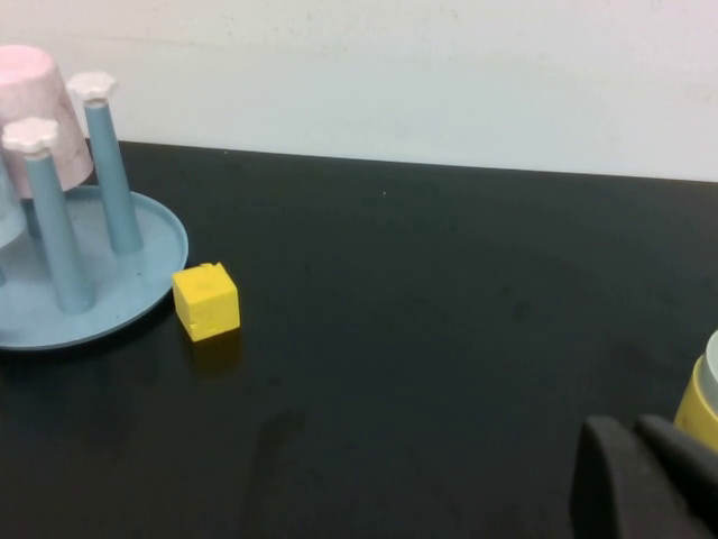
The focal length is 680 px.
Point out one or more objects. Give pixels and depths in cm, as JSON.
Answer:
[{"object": "pinkish cup", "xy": [39, 112], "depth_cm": 40.7}, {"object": "stand", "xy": [113, 304], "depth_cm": 45.7}]

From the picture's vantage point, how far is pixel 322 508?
36.3cm

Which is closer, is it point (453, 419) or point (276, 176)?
point (453, 419)

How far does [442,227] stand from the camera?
56.1 centimetres

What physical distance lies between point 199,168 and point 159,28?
12.4 centimetres

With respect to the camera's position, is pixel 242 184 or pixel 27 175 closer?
pixel 27 175

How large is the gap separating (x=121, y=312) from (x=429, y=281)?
21.9 centimetres

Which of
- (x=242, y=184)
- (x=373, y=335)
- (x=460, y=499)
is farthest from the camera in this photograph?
(x=242, y=184)

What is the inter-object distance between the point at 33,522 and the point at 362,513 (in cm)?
16.8

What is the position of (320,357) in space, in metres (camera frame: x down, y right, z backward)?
(0.053, -0.020, -0.442)

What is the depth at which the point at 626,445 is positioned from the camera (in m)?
0.103

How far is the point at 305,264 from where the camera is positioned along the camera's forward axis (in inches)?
20.17

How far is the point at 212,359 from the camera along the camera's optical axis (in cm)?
43.5

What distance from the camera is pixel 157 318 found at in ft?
1.503

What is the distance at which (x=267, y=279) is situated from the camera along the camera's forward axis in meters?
0.497

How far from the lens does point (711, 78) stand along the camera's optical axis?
0.607 metres

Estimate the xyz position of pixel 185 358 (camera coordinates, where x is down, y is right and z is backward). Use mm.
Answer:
(52, -105, -434)

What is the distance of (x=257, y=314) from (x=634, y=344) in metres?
0.262
